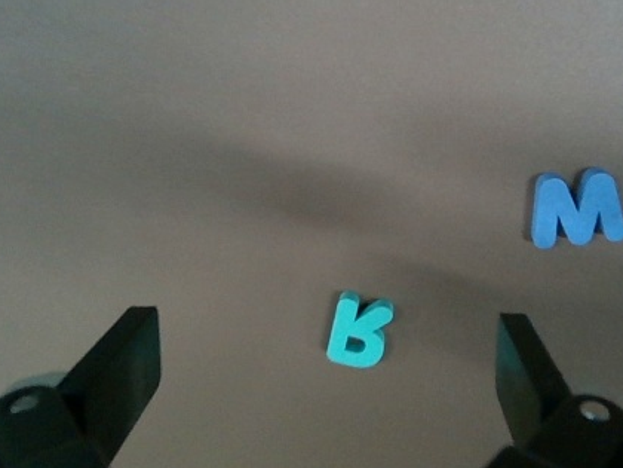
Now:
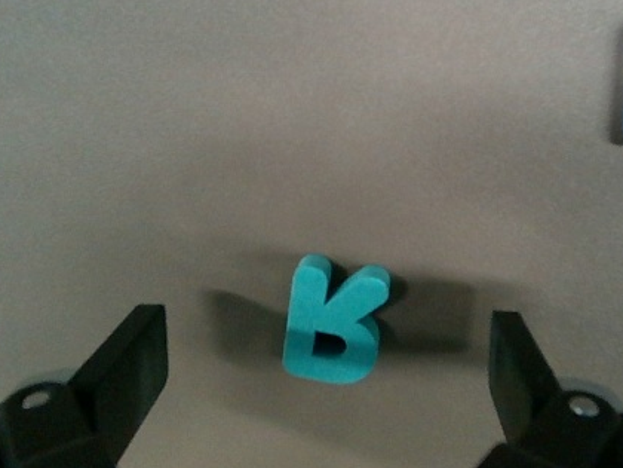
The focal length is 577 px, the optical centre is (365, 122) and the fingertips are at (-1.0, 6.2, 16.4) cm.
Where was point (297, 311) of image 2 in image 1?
[338, 324]
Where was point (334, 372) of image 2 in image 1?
[357, 360]
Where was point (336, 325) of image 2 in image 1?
[361, 333]
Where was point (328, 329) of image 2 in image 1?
[356, 335]
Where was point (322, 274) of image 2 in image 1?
[354, 303]
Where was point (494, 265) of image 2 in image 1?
[454, 303]
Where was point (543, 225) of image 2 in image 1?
[484, 282]
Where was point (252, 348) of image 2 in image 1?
[308, 343]
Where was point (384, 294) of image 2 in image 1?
[390, 316]
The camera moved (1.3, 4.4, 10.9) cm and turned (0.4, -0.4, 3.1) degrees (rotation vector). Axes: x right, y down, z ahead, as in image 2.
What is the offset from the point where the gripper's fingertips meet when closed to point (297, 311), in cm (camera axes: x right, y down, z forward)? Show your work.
Same point in image 1: (338, 324)
Lens distortion: small
Without the rotation = (338, 324) rotated by (-0.4, 0.4, -3.1) degrees = (353, 330)
Shift in x = 353 − 297 = 56 px
Pixels from centre = 353 − 365 = -12 px
Depth = (focal length × move right − pixels from centre × move ahead) / shift = (577 × 1.3 − (-12) × 10.9) / 56 = (750.1 − (-130.8)) / 56 = 880.9 / 56 = 15.7 cm
Right of the camera = (x − centre x) × depth / focal length = (297 − 365) × 15.7 / 577 = -1.9 cm
Down from the camera = (y − centre y) × depth / focal length = (311 − 122) × 15.7 / 577 = 5.1 cm
From the fingertips = (right, down, depth) − fingertips = (-1.9, 5.1, 15.7) − (-1.0, 6.2, 16.4) = (-0.9, -1.1, -0.7) cm
Between the fingers? maybe
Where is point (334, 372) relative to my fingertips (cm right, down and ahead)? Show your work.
Same point in image 1: (357, 360)
Lens distortion: small
Without the rotation = (357, 360) rotated by (-0.4, 0.4, -3.1) degrees = (374, 365)
Shift in x = 374 − 334 = 40 px
Pixels from centre = 374 − 365 = 9 px
Depth = (focal length × move right − pixels from centre × move ahead) / shift = (577 × 1.3 − 9 × 10.9) / 40 = (750.1 − 98.1) / 40 = 652 / 40 = 16.3 cm
Right of the camera = (x − centre x) × depth / focal length = (334 − 365) × 16.3 / 577 = -0.9 cm
Down from the camera = (y − centre y) × depth / focal length = (372 − 122) × 16.3 / 577 = 7.1 cm
From the fingertips = (right, down, depth) − fingertips = (-0.9, 7.1, 16.3) − (-1.0, 6.2, 16.4) = (0.1, 0.9, -0.1) cm
Between the fingers? yes
